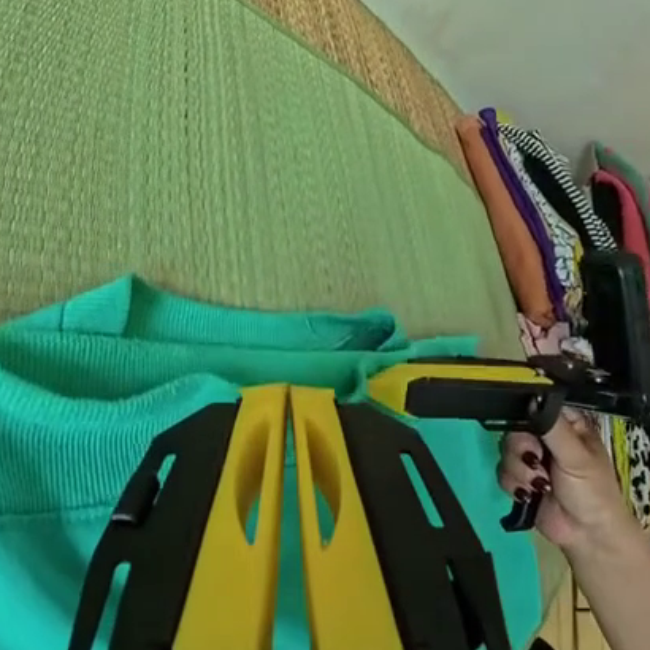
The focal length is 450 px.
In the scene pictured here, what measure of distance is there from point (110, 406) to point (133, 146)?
214mm

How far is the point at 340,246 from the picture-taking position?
50.4cm

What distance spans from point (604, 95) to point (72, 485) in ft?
5.939

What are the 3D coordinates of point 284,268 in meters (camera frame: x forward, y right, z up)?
(0.417, -0.037, 0.053)

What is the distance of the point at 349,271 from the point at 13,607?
44.0 centimetres

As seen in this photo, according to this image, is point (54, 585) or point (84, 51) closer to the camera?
point (54, 585)

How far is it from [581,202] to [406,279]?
708mm

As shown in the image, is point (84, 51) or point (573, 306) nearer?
point (84, 51)

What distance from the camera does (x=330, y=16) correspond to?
733 millimetres

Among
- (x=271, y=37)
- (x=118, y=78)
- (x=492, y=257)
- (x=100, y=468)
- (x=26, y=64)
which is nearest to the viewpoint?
(x=100, y=468)

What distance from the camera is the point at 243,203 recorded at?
0.400 m

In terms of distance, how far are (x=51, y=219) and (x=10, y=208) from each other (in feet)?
0.092

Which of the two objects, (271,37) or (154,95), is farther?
(271,37)

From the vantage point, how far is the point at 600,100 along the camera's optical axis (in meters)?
1.327

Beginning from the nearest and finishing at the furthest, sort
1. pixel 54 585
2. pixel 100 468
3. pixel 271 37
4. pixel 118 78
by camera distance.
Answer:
1. pixel 54 585
2. pixel 100 468
3. pixel 118 78
4. pixel 271 37

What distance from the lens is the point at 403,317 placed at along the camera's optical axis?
57.6 cm

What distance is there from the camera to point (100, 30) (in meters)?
0.323

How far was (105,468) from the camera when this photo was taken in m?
0.211

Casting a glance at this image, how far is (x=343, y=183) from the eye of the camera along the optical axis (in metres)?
0.558

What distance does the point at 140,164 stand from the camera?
32.1 cm

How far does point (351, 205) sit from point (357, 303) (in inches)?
5.46

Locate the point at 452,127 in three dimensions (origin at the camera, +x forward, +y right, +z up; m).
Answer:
(1.155, 0.350, 0.545)

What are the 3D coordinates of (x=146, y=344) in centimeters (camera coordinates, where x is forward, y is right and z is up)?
(25.5, -10.7, -1.0)
